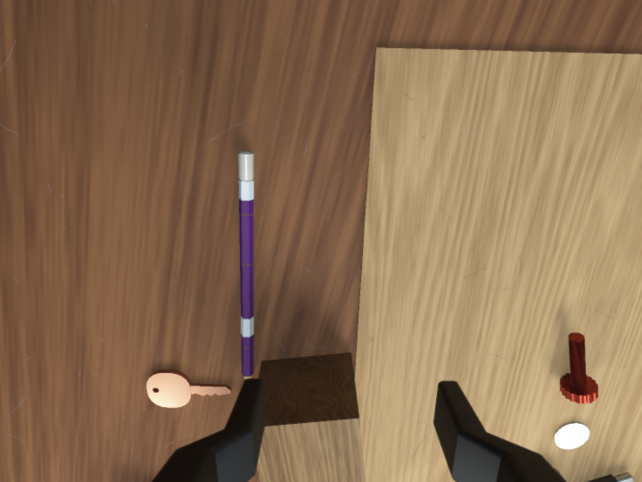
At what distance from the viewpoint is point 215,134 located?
187mm

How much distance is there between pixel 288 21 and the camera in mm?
170

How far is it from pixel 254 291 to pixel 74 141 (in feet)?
0.383

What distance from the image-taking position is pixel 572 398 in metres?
0.225

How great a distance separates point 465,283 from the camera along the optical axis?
215 millimetres

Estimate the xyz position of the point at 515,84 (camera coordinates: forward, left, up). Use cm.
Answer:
(17.8, -9.0, 7.2)

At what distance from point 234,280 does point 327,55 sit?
125 millimetres

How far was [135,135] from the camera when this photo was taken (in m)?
0.187

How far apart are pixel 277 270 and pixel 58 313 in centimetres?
13.0

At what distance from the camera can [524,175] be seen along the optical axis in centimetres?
19.3

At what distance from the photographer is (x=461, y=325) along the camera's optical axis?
0.738 ft

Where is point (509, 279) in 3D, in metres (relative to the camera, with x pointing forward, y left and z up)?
(0.214, -0.105, -0.022)

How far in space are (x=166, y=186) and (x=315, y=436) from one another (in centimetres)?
14.5

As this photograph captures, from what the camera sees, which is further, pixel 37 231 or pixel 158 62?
pixel 37 231

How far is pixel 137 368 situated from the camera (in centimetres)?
23.7

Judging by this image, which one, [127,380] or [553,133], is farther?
[127,380]

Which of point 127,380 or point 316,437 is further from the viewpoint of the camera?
point 127,380
